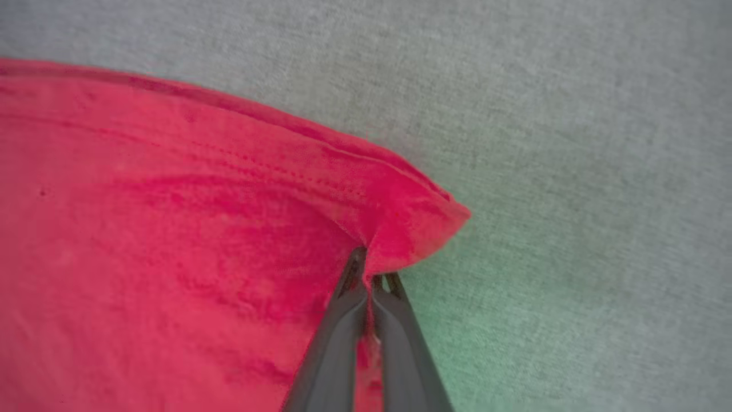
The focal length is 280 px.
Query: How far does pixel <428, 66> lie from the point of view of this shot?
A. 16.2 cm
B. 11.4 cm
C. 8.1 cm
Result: C
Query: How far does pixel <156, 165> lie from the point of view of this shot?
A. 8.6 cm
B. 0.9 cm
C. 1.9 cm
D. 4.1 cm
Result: A
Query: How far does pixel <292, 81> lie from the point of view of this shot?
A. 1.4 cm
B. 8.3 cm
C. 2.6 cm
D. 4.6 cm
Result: B
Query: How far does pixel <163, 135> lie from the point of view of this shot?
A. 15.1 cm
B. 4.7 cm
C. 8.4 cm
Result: C
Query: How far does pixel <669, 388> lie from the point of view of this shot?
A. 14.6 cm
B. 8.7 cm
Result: B
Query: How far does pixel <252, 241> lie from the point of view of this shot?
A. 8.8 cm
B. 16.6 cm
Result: A
